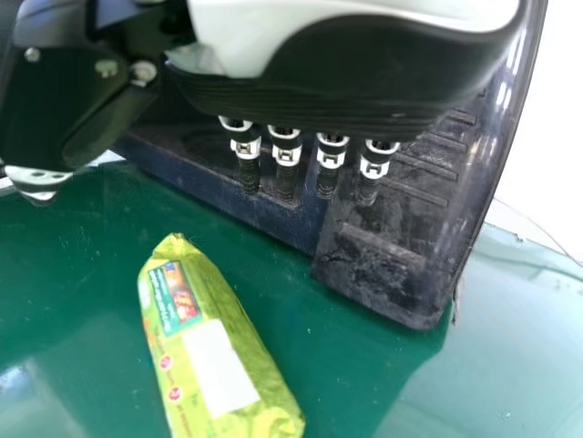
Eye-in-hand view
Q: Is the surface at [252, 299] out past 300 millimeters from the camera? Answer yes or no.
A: no
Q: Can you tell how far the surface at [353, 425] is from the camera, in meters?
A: 0.163 meters
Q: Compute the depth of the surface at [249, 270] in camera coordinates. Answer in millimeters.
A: 265 millimeters
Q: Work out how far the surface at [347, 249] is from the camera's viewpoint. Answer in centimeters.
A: 23.2 centimeters
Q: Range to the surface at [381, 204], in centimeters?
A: 21.2 centimeters
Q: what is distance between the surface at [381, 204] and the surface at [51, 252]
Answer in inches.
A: 10.4 inches
